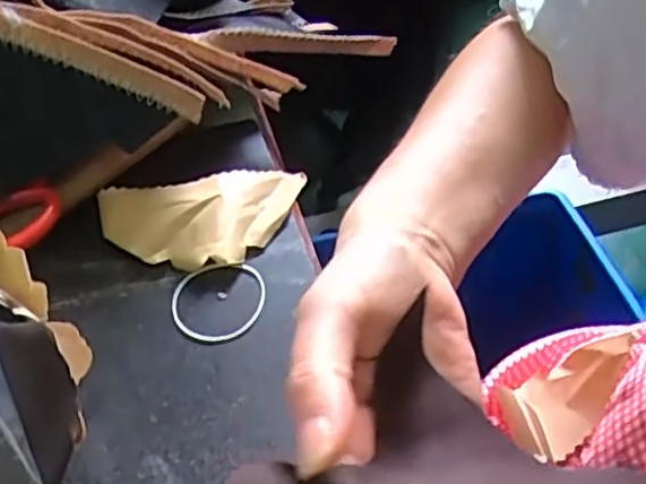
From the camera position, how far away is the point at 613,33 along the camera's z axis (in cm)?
33.5

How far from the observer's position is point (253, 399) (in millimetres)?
387

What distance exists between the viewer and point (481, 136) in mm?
352

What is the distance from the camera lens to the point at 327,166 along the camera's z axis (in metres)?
1.457

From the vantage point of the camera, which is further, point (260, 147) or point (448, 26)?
point (448, 26)

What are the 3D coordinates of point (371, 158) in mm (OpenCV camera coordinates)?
(99, -170, 1514)

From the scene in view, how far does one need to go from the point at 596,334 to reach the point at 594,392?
0.107m

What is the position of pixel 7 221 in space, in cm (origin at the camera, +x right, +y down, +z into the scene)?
(-18.9, -1.3, 43.9)

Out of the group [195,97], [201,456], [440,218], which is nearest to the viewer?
[440,218]

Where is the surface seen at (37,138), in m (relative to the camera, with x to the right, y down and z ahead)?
(-0.175, -0.064, 0.451)

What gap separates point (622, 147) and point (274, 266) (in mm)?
202

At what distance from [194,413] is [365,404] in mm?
167

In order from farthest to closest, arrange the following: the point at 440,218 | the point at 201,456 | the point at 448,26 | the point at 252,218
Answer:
the point at 448,26 > the point at 252,218 > the point at 201,456 > the point at 440,218

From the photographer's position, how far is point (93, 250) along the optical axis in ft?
1.487

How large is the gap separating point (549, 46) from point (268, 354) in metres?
0.214

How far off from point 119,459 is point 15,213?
170 millimetres

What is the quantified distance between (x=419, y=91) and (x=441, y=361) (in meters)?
1.268

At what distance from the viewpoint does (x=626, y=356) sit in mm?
430

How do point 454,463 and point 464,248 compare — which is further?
point 464,248

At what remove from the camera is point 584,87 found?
356 millimetres

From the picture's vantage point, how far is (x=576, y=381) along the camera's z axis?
18.08 inches

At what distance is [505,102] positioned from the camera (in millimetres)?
370

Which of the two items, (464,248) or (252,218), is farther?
(252,218)
